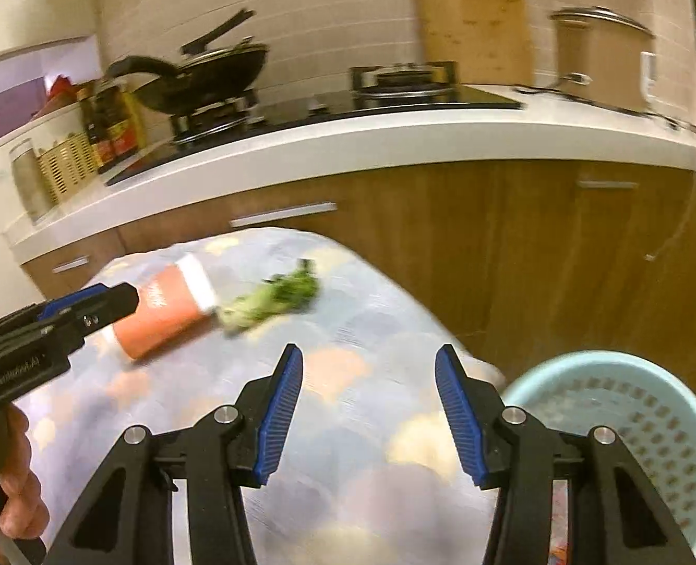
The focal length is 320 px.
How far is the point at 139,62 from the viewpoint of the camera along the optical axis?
28.4 cm

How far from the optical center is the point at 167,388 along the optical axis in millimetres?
237

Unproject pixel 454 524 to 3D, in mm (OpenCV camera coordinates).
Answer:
(57, 138, 136)

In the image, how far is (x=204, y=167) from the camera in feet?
1.19

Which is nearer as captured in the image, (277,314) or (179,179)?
(277,314)

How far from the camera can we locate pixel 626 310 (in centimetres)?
54.3

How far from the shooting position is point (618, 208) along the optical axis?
0.39 metres

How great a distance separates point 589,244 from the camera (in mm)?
440

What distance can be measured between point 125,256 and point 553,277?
72.4cm

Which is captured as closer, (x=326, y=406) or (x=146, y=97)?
(x=326, y=406)

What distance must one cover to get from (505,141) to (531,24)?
0.71 metres

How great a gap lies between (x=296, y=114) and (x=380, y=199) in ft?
0.68

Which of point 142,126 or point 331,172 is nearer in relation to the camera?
point 331,172

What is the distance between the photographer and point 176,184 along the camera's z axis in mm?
375

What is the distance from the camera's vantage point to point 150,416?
0.22 meters

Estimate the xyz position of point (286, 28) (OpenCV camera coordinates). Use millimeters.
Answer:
(-188, -702, 676)

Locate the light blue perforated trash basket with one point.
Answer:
(633,428)

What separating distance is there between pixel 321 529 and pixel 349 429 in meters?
0.07
